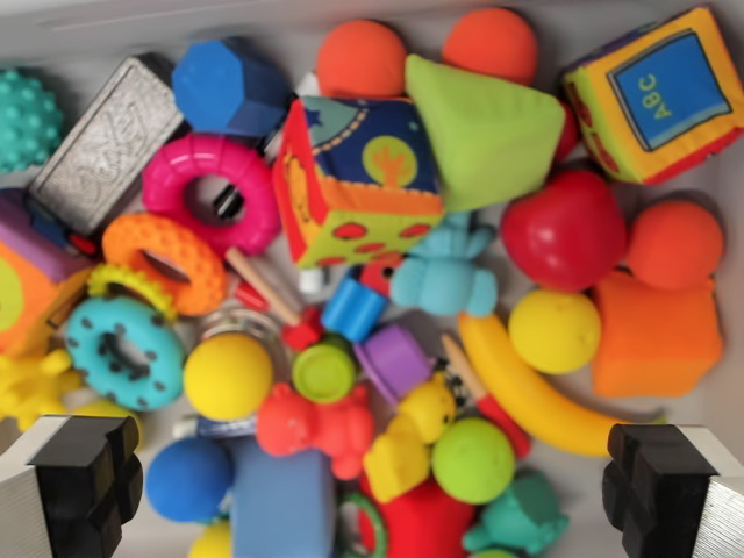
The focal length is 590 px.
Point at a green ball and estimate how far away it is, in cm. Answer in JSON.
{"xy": [473, 459], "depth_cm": 43.0}
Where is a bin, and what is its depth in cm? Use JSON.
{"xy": [70, 35], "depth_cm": 34.5}
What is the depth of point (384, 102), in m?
0.35
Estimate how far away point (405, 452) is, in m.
0.42
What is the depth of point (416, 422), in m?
0.43
